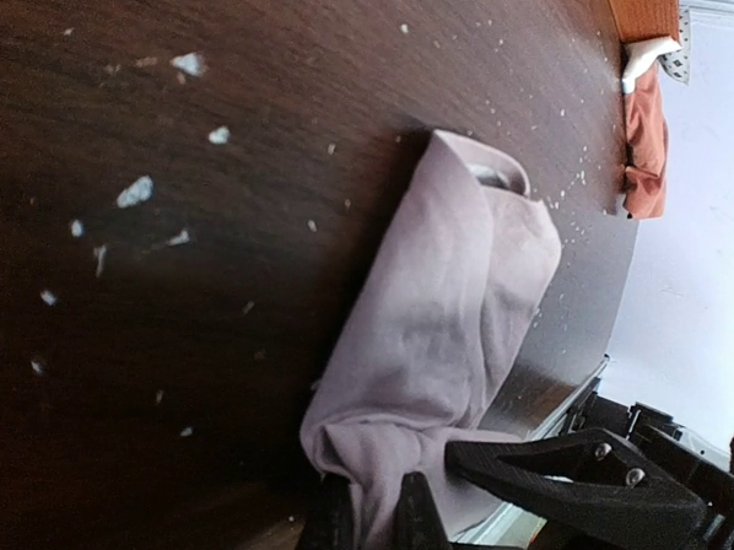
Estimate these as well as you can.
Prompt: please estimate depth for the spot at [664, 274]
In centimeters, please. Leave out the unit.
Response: 61.0

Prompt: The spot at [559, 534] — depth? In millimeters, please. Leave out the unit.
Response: 127

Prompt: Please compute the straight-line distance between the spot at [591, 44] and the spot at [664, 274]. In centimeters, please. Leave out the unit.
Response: 60.0

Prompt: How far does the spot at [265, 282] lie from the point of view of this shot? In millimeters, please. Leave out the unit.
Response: 72

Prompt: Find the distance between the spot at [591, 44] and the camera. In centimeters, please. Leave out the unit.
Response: 18.8

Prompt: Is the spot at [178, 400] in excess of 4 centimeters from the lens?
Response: yes

